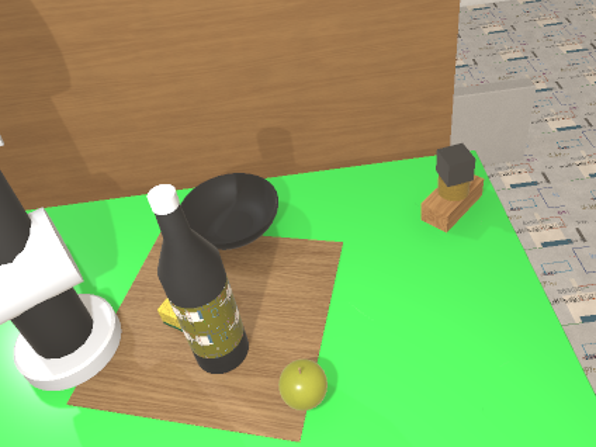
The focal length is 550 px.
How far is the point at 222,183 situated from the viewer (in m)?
1.00

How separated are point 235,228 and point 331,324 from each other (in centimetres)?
25.7

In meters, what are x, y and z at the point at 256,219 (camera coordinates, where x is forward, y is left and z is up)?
(0.971, 0.072, 0.007)

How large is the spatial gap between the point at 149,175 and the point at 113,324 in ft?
1.75

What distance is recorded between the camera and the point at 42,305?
2.355ft

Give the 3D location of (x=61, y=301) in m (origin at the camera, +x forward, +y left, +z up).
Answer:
(0.739, 0.307, -0.100)

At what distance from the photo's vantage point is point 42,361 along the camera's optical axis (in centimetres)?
78.7

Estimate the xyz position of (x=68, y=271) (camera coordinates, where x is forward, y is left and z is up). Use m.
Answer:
(0.694, 0.281, -0.058)

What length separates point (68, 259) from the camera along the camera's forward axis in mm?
687

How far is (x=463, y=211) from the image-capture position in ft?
3.01

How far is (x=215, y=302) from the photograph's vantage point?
0.68m

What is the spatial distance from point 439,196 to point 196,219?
0.42 m

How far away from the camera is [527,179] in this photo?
7.082 feet

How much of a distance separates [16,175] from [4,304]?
0.69 metres

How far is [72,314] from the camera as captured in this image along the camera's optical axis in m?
0.76

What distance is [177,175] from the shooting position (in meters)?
1.28
